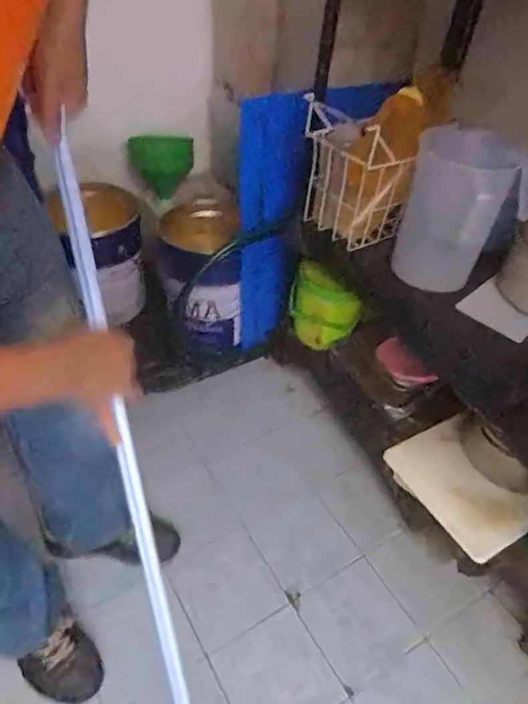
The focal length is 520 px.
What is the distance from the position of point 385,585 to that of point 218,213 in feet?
3.695

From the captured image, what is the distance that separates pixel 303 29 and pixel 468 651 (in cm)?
153.1

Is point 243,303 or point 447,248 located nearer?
point 447,248

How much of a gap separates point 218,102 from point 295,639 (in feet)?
4.833

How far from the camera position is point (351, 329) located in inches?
53.07

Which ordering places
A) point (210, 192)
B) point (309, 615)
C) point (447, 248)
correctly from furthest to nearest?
point (210, 192)
point (309, 615)
point (447, 248)

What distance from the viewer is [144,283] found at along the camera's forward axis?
161.0 centimetres

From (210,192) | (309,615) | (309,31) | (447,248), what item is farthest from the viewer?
(210,192)

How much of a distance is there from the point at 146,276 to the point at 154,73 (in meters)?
0.610

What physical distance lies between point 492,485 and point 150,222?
1.212 m

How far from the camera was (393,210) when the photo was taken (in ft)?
3.749

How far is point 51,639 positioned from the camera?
0.908 m

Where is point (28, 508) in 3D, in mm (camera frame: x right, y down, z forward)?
(-484, 322, 1062)

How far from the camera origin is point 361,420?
133.7 centimetres

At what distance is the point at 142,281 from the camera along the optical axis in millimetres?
1611

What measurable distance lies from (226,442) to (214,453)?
0.156 ft

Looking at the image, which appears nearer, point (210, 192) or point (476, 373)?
point (476, 373)

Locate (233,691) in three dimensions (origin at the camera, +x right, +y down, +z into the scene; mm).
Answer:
(-56, 630, 958)

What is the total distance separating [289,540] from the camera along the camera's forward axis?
1.190 metres

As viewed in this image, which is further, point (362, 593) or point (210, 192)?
point (210, 192)

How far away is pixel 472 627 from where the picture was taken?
108.1 cm

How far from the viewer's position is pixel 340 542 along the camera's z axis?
1190mm

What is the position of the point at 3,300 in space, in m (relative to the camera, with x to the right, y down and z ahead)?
(-0.279, -0.056, 0.555)
